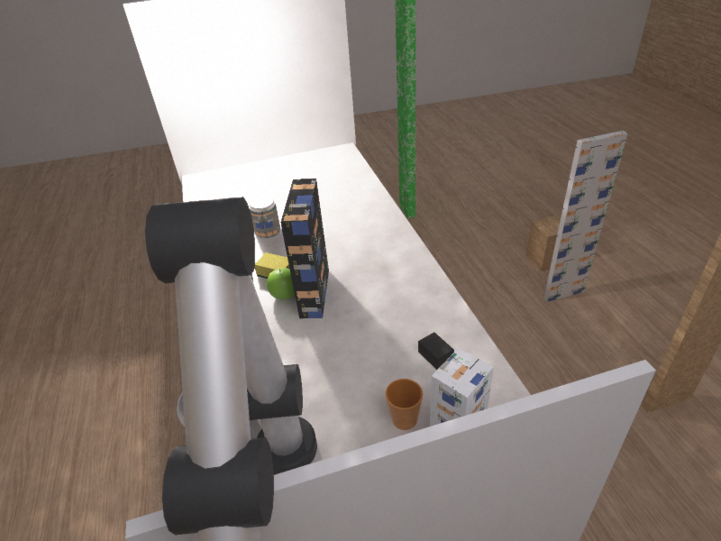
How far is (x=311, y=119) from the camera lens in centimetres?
191.2

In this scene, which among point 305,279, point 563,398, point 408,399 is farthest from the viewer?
point 305,279

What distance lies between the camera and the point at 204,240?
512 mm

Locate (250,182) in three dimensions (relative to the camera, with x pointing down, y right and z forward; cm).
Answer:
(-31.3, -39.4, 181.8)

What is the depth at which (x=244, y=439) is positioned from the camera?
0.526 metres

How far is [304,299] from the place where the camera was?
121.5cm

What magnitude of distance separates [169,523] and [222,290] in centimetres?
23.2

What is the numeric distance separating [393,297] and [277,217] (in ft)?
1.512

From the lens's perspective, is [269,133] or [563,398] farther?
[269,133]

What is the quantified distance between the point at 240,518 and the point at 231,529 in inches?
0.80

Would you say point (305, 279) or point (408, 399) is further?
point (305, 279)

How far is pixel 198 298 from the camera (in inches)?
20.37

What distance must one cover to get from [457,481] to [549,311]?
2005mm

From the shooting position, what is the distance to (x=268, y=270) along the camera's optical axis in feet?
4.465

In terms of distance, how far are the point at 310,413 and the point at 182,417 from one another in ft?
0.818

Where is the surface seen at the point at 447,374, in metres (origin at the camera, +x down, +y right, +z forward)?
(0.168, 0.141, 0.825)

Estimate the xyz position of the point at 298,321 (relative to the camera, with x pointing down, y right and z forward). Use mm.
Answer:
(125, -151, 1248)

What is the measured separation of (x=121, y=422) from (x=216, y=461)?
77.28 inches

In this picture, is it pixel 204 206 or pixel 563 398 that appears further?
pixel 563 398

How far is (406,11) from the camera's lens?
2515 mm

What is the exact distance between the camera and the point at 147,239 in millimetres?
512

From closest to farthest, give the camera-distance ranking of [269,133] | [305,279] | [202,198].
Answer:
[305,279] < [202,198] < [269,133]

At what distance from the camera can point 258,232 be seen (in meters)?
1.524
